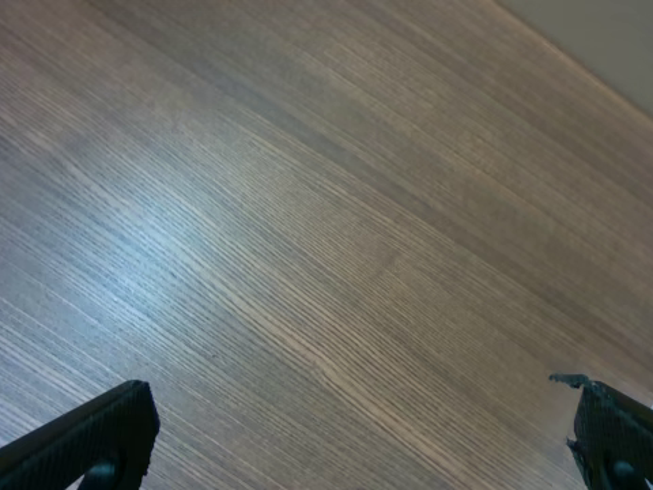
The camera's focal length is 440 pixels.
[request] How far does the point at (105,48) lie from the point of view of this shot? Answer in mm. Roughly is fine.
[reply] 320 mm
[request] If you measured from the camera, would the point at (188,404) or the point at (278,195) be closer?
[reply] the point at (188,404)
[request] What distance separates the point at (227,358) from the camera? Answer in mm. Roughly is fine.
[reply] 261 mm
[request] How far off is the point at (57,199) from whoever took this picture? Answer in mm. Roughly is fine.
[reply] 278 mm
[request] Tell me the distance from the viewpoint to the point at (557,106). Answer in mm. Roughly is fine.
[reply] 375 mm
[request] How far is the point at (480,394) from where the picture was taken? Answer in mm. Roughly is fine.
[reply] 276 mm
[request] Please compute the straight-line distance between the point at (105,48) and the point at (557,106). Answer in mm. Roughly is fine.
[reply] 362 mm
